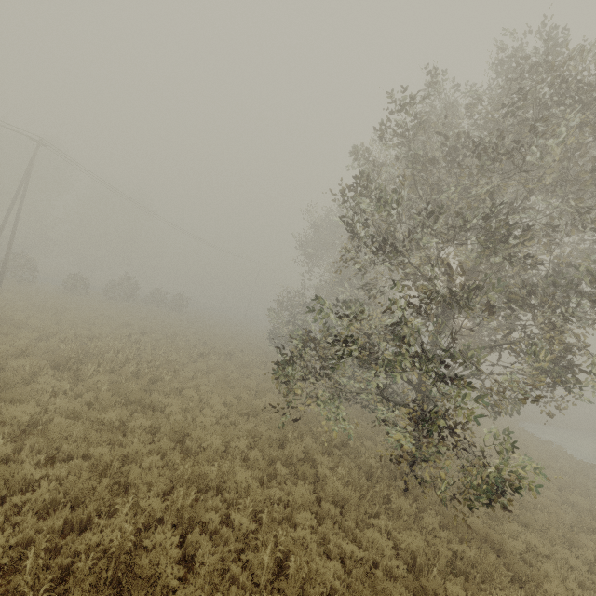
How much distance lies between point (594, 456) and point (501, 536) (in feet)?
92.3

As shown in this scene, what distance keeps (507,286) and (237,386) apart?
41.2ft

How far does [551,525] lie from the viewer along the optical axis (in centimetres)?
1002

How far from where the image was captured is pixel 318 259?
24.5m

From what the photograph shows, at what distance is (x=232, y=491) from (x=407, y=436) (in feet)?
14.6

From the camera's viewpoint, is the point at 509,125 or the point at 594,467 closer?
the point at 509,125

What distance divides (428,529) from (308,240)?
65.8ft

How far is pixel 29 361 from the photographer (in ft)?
32.8

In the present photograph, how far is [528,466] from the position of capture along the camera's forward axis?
5.85 metres

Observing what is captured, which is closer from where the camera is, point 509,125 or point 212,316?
point 509,125

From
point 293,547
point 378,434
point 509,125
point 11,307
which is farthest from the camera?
point 11,307

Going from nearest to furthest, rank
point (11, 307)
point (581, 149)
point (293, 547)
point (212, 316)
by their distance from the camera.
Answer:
point (293, 547), point (581, 149), point (11, 307), point (212, 316)

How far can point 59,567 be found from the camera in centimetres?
450

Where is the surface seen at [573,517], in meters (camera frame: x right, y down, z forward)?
(9.78, 7.79, 10.59)

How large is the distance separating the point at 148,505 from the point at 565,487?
60.4 feet

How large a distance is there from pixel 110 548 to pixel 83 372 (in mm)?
8304

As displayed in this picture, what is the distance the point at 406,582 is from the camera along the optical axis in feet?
19.6

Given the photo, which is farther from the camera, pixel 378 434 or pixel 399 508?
pixel 378 434

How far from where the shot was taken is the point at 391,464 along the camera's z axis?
10570 mm

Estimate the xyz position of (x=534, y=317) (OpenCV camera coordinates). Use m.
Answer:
(5.76, 0.47, 7.27)

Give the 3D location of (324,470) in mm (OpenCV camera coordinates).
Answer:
(774, 5036, 8688)
